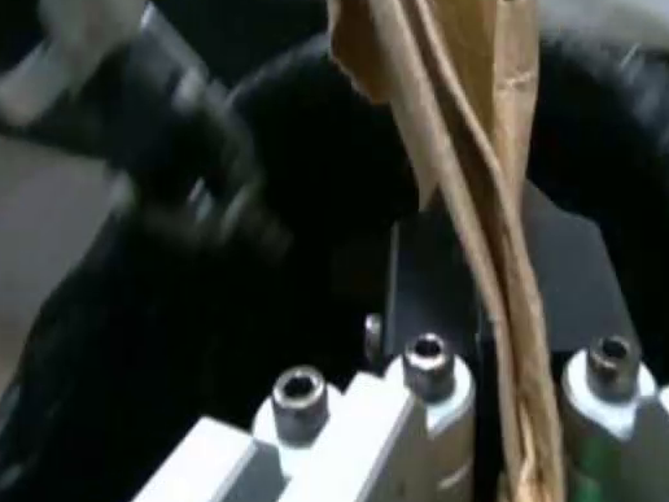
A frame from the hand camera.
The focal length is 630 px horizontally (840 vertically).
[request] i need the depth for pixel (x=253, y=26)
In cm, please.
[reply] 50.3 cm.
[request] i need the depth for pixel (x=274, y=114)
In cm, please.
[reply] 25.1 cm.
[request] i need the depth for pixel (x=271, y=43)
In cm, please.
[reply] 50.7 cm.
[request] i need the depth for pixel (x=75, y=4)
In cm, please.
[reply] 19.1 cm.
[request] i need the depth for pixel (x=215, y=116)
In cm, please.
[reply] 22.9 cm.
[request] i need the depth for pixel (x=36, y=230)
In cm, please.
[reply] 63.7 cm.
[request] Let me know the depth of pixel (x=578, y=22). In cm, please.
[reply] 42.0 cm.
